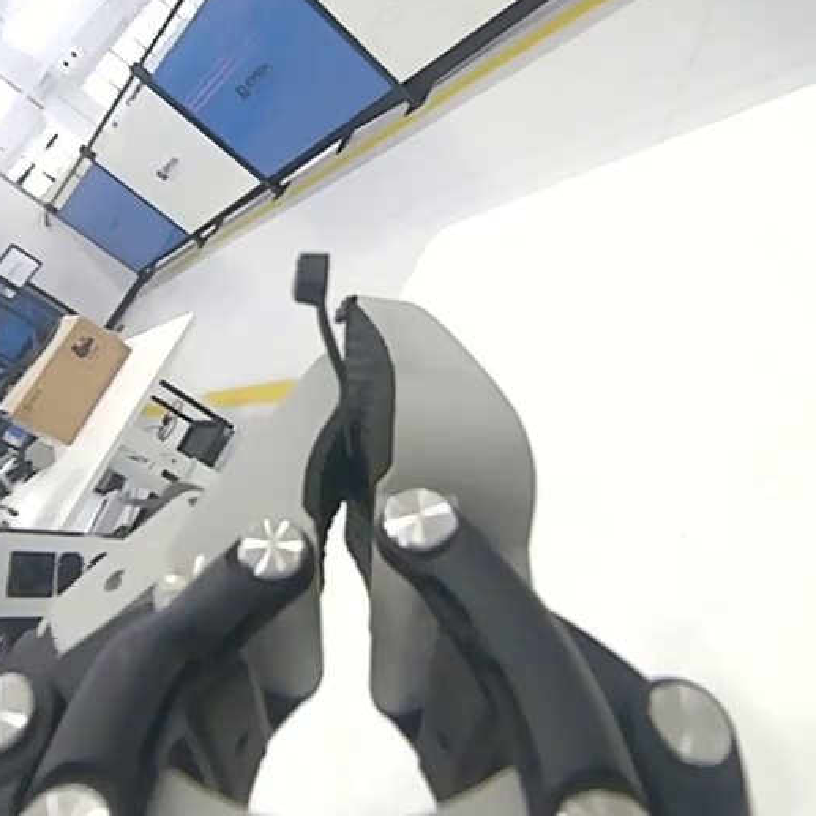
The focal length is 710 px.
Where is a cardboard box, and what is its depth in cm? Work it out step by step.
Pixel: (51, 401)
Edges: (30, 432), (100, 327)
Size in pixels = sqrt((100 - 30)^2 + (432 - 327)^2) = 126 px
Real size: about 31.0 cm
Distance = focal length * real size / size in pixels = 710 * 31.0 / 126 = 174.7 cm
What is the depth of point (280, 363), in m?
2.759
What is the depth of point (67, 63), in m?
5.229
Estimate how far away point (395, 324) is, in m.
0.118
